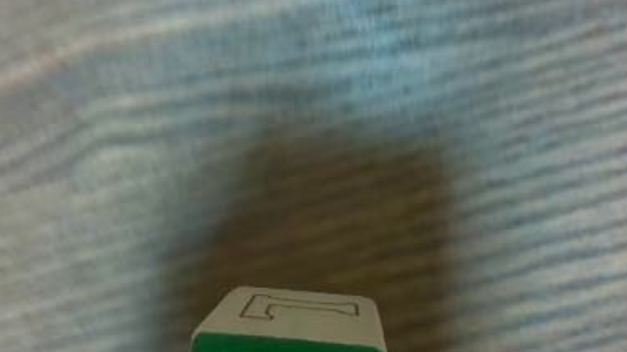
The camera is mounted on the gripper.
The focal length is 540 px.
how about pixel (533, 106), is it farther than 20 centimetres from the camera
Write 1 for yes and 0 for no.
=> 0
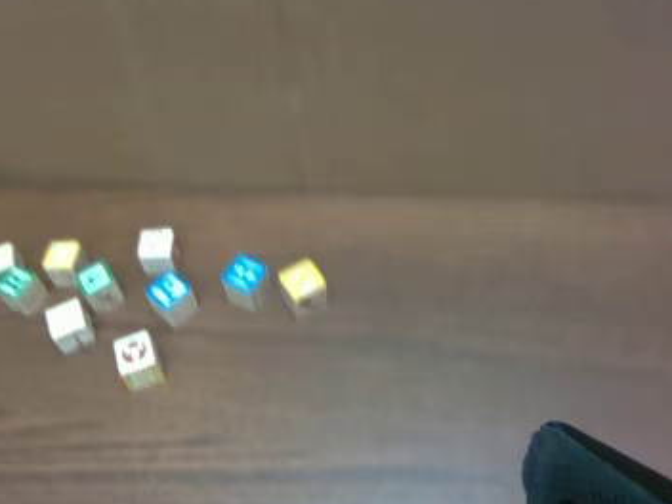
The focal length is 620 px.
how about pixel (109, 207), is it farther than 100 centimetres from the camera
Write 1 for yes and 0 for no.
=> 0
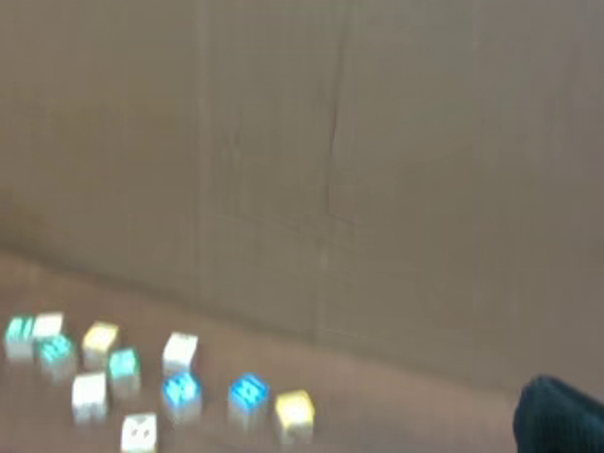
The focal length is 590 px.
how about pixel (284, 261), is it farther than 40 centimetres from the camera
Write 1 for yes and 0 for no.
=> 1
